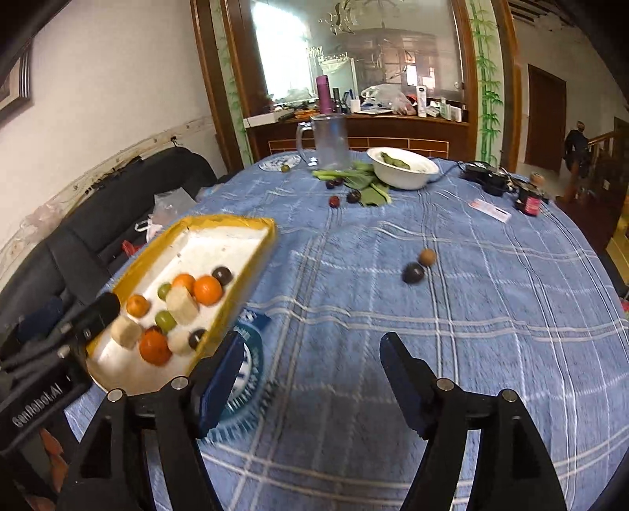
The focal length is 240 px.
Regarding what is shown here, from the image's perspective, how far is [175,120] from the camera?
1184 mm

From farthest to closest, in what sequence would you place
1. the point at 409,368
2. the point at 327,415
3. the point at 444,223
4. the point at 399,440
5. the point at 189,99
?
the point at 189,99
the point at 444,223
the point at 327,415
the point at 399,440
the point at 409,368

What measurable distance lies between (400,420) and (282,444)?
9.3cm

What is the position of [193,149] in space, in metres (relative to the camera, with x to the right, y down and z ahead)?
(-0.821, -0.856, 1.390)

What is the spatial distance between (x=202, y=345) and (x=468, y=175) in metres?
0.623

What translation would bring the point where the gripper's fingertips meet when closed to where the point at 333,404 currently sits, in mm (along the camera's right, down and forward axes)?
(17, 69, 41)

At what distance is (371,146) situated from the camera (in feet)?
3.400

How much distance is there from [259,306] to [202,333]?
74 mm

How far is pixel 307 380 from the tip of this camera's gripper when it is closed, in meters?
0.081

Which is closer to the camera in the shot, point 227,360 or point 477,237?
point 227,360

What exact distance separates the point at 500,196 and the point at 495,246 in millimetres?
231

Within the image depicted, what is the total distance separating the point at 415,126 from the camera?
0.900 metres

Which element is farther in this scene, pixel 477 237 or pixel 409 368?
pixel 477 237

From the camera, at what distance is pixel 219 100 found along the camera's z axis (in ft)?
3.939

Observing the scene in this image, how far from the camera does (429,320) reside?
218 mm

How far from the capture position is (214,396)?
2.83 inches

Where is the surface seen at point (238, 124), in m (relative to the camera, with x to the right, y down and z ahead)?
(-0.489, -0.996, 1.360)

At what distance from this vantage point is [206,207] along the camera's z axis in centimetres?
49.3

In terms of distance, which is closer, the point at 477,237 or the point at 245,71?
the point at 477,237

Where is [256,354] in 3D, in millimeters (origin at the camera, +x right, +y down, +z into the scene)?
(-52, 79, 214)

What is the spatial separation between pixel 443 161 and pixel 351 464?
708 millimetres

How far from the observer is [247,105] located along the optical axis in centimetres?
113.6

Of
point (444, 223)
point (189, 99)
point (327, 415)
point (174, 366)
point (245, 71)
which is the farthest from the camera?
point (189, 99)

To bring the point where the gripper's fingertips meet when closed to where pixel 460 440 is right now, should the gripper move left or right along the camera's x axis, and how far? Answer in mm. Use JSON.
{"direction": "right", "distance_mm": 40}

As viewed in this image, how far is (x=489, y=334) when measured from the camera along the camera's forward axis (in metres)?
0.187

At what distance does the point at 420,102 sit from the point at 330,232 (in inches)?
39.26

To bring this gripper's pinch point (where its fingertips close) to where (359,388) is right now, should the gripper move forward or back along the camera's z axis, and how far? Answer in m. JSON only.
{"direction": "forward", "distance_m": 0.050}
